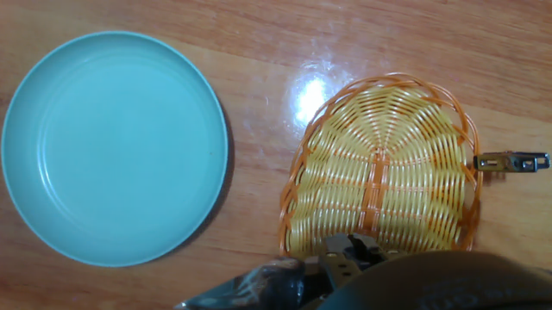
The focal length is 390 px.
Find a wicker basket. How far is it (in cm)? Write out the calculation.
Location: (380, 173)
Edges: (291, 167), (466, 159)
Span in pixels = sqrt((466 - 291)**2 + (167 - 159)**2) = 175 px
True span ~ 13.7 cm
Distance = focal length * true span / span in pixels = 390 * 13.7 / 175 = 30.5 cm
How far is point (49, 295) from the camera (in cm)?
36.3
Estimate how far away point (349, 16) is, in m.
0.345
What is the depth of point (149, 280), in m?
0.357
